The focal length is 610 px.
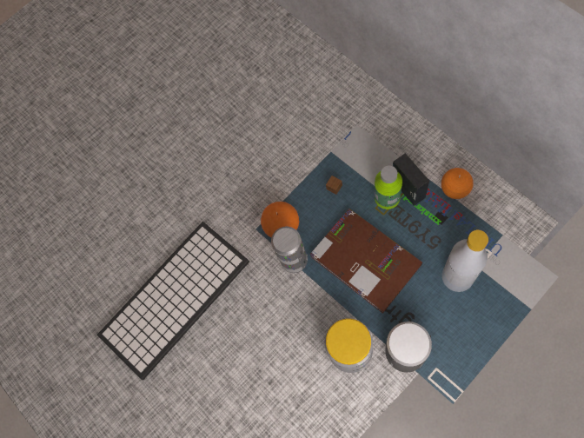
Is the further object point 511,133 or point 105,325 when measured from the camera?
point 511,133

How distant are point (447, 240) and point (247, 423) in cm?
51.0

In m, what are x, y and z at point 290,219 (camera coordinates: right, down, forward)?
(-0.002, 0.001, 1.159)

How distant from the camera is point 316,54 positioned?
1.350 metres

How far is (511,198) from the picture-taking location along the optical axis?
118.4 cm

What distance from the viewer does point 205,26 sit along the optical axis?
55.58 inches

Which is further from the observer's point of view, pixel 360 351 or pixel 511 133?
pixel 511 133

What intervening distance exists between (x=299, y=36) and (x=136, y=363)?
785mm

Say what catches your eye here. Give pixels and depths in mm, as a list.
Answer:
- cube (334, 185): 1212 mm
- bottle (466, 262): 986 mm
- can (408, 347): 1005 mm

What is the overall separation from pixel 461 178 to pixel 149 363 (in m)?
0.686

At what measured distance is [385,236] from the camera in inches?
46.06

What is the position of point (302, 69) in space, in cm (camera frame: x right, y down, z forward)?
(2.4, -33.0, 134.0)

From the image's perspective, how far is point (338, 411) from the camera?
108.9 centimetres

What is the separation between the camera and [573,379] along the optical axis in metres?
1.916

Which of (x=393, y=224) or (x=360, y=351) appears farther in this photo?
(x=393, y=224)

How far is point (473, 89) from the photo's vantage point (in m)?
1.551

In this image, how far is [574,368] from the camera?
1926 mm

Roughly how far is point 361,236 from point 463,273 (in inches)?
9.04
